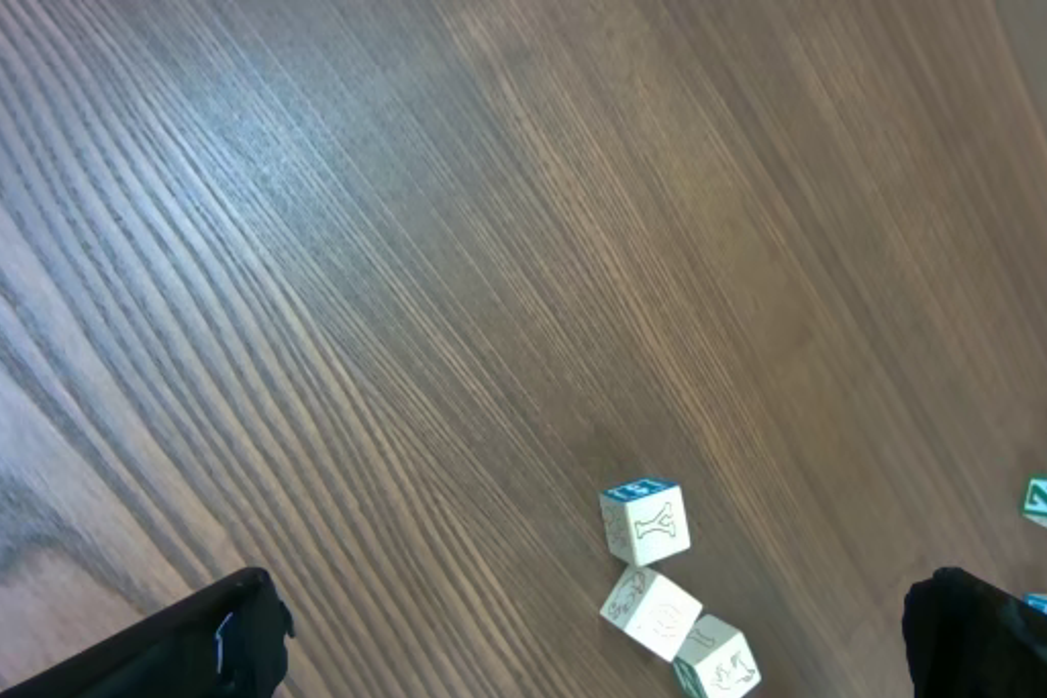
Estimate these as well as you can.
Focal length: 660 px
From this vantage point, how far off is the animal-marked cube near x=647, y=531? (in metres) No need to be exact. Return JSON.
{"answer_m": 0.30}
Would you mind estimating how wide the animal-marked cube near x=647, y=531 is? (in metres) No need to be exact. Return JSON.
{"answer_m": 0.04}
